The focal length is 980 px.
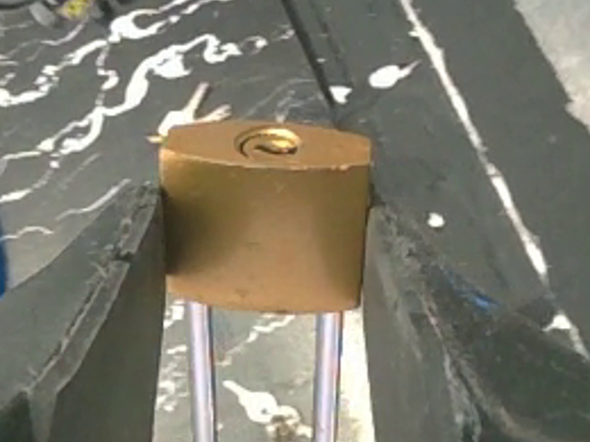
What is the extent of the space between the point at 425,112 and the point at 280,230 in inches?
16.89

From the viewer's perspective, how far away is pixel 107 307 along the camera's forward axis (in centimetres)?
10.1

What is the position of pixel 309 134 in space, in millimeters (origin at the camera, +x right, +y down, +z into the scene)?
(2, -13, 144)

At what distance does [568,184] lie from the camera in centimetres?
51.5

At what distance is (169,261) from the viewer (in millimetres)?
141

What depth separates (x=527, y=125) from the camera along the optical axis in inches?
20.87

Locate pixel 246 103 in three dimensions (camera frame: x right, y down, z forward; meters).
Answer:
(-0.029, -0.072, 0.591)

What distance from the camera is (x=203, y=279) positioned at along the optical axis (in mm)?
140

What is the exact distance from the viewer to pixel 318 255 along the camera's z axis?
0.452 feet

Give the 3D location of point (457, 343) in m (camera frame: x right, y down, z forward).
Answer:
(0.015, 0.011, 0.091)

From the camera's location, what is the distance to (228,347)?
55.8 cm

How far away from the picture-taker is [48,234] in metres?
0.617

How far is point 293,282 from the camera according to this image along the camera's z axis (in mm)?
140
